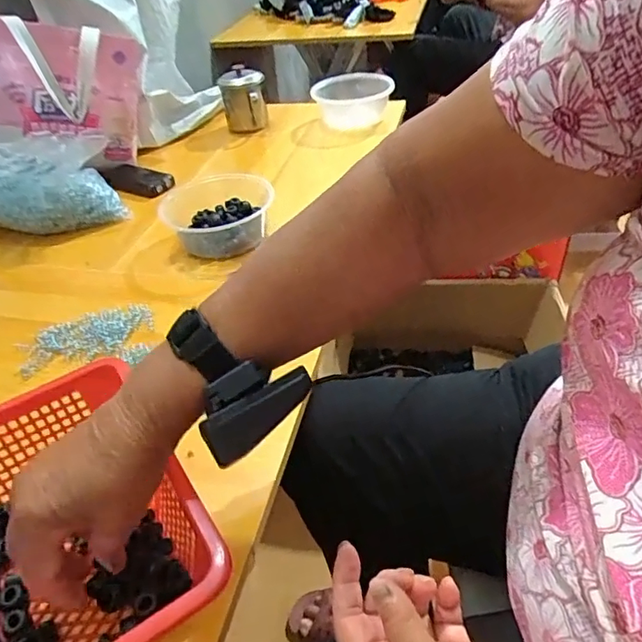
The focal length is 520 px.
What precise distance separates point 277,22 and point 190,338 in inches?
59.54

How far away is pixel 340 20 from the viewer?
153.3 cm

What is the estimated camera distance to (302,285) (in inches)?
12.13

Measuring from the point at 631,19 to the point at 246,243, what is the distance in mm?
491

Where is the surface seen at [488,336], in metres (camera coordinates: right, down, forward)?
(0.355, 0.034, 1.097)

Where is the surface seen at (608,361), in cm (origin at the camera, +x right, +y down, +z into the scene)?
(13.2, 1.9, 23.9)

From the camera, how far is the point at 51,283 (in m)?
0.63

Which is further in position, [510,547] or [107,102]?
[107,102]

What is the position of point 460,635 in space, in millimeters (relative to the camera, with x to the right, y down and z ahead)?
(90, 201, 327)

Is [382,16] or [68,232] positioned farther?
[382,16]

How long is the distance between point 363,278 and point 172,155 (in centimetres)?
69.5

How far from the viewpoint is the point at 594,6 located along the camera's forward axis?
201 mm

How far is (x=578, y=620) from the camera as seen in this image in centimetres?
26.9

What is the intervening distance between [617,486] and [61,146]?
0.71 meters

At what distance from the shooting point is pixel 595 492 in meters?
0.24

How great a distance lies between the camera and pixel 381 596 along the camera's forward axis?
0.986 ft

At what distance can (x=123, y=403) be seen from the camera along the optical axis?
301 mm

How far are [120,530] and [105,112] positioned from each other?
67.9 cm

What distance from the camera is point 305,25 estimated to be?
1.52 m

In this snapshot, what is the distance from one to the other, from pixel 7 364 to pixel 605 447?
0.54 m

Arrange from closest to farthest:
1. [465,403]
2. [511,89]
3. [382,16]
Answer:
1. [511,89]
2. [465,403]
3. [382,16]

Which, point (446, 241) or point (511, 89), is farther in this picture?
point (446, 241)

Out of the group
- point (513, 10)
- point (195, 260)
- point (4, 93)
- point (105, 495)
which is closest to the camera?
point (105, 495)
